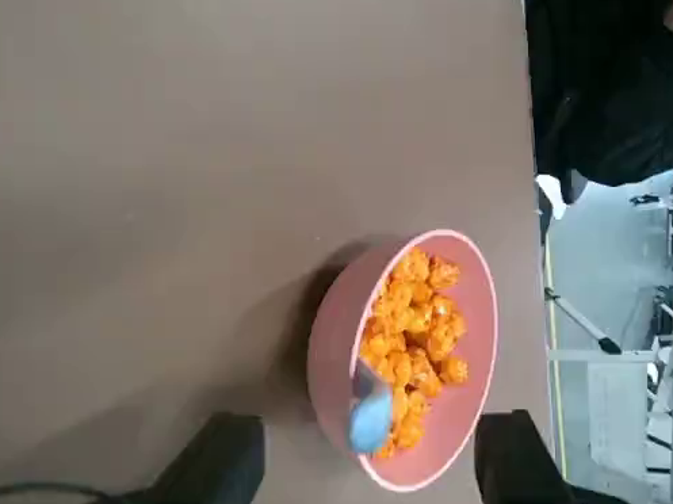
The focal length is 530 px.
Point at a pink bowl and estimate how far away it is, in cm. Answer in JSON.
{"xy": [344, 312], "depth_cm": 23.6}
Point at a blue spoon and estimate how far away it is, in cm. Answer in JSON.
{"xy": [371, 411], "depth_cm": 16.0}
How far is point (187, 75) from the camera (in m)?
0.206
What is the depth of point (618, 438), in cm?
248.4
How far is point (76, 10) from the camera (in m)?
0.172
